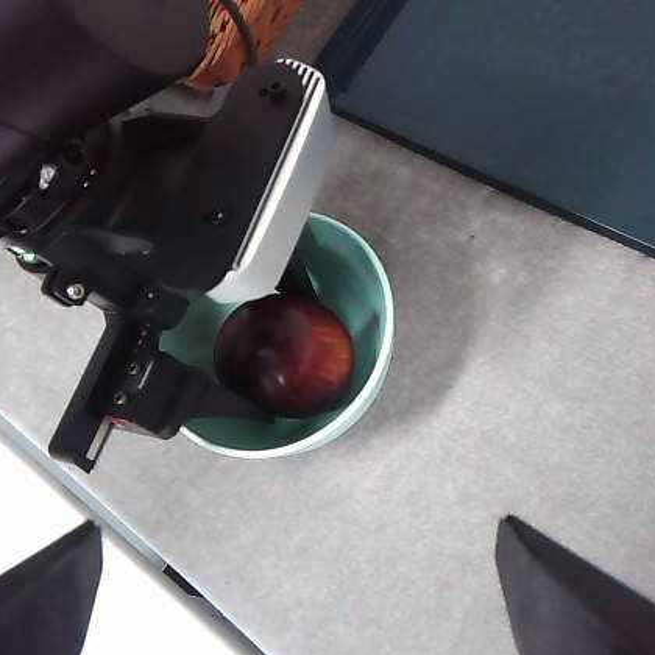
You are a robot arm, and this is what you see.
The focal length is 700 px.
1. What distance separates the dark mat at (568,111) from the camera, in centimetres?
35.7 cm.
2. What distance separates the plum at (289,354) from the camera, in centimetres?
31.1 cm.
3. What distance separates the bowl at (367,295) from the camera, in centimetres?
33.4 cm.
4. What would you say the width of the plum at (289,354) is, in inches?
2.6 in.
